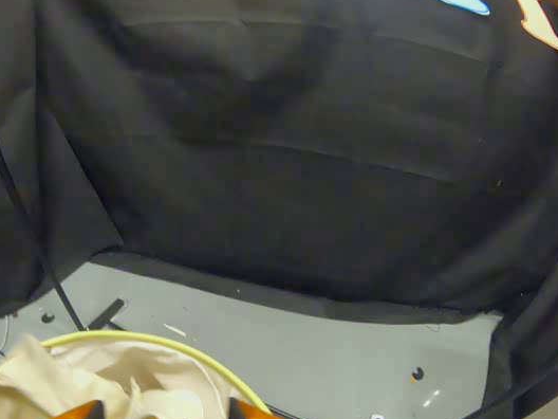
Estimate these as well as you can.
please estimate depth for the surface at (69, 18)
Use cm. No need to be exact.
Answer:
65 centimetres
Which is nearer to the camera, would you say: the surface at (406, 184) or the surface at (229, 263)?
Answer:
The surface at (406, 184)
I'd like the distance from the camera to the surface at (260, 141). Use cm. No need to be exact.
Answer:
80 centimetres
